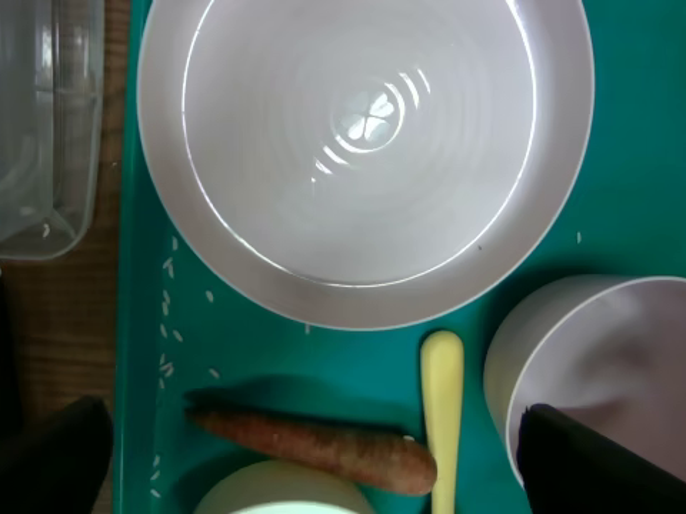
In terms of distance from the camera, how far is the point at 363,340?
0.761 ft

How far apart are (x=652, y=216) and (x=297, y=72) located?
19.1 centimetres

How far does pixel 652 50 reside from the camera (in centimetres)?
22.4

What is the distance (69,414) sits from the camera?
7.9 cm

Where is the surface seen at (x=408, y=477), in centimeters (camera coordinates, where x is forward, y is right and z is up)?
(22.4, 3.1, -10.6)

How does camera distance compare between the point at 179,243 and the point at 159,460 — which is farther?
the point at 159,460

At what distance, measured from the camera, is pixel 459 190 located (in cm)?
21.9

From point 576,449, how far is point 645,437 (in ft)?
0.713

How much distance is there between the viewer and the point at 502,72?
0.206m

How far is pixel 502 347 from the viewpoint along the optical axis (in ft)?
0.742

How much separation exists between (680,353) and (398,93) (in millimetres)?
191

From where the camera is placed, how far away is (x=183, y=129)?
19.0 cm

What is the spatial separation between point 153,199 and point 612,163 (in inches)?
8.54

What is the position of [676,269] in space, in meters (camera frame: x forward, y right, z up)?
(0.251, 0.174, -0.006)

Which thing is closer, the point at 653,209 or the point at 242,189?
the point at 242,189

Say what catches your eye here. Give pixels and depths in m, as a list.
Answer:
- carrot-like stick (316, 443): 0.221 m

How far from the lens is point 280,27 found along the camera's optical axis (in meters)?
0.191

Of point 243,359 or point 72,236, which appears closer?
point 72,236
